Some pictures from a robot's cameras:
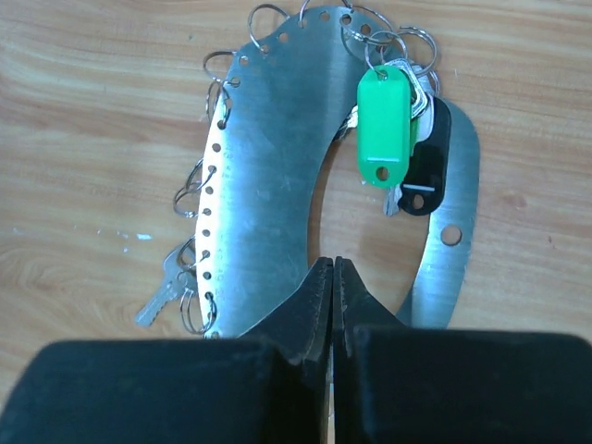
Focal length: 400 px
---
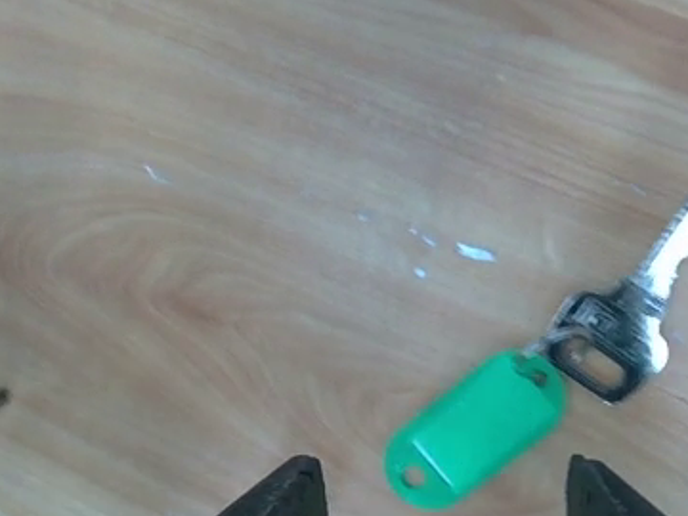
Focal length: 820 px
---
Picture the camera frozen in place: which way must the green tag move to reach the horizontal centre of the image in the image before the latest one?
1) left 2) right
1
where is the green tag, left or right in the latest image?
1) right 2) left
1
